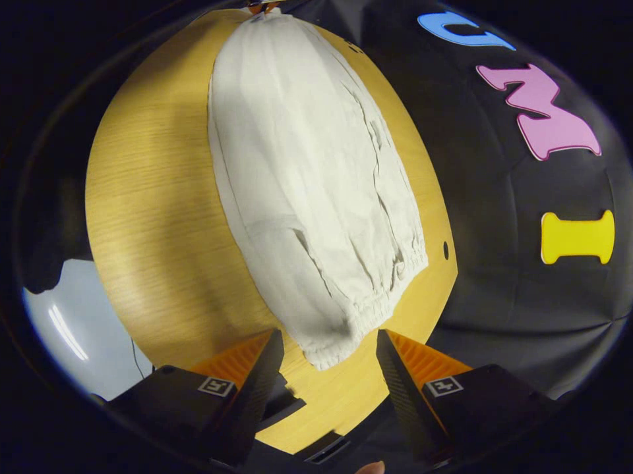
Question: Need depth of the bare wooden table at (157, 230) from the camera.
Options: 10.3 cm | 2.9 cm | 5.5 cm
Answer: 10.3 cm

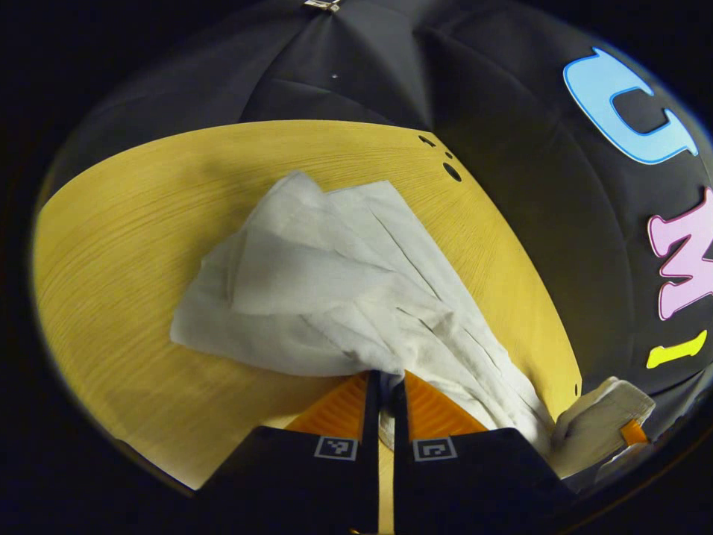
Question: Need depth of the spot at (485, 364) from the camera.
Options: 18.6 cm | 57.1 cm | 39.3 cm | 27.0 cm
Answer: 18.6 cm

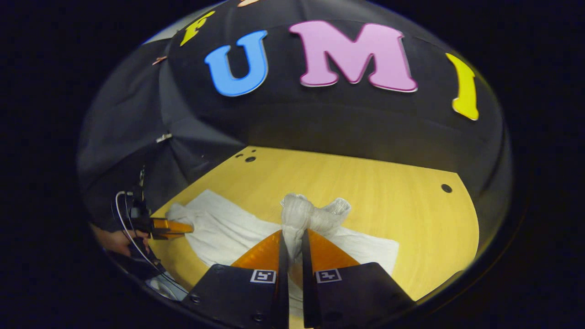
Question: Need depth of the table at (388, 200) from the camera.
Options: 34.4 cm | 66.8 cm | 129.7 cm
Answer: 34.4 cm

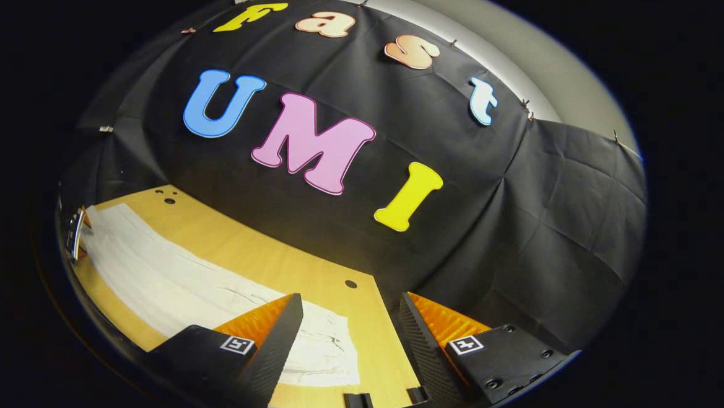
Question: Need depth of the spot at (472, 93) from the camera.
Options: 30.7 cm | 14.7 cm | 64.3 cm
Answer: 64.3 cm

